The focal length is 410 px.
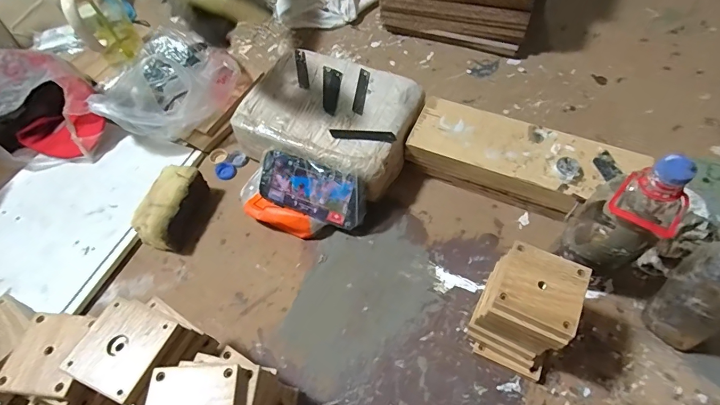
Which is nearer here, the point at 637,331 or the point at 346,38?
the point at 637,331

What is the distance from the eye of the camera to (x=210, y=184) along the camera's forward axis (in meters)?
0.698

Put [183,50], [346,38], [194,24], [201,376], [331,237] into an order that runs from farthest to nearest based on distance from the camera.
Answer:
[346,38]
[183,50]
[331,237]
[194,24]
[201,376]

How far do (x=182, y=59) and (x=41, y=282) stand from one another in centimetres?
44.7

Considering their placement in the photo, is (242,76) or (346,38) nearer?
(242,76)

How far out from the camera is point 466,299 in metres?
0.575

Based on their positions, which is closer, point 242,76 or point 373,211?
point 373,211

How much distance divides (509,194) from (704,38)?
1.782ft

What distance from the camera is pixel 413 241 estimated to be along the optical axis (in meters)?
0.629

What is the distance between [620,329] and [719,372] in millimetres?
120

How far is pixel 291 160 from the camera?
0.613 metres

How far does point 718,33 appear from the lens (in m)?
0.777

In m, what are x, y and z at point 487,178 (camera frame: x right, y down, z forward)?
(0.195, -0.036, 0.623)

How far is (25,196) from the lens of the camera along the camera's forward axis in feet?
2.248

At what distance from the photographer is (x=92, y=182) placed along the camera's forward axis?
69.3 centimetres

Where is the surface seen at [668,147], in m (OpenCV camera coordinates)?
(0.519, -0.092, 0.684)

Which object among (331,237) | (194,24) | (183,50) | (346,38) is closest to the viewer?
(194,24)

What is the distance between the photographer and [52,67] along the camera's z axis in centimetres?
67.2

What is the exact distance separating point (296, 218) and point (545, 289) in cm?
34.9

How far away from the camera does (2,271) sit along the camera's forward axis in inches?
24.19

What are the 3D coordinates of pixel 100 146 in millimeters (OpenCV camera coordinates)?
(-473, -101, 741)

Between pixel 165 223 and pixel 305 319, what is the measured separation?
0.253 meters

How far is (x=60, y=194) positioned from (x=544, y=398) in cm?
79.8
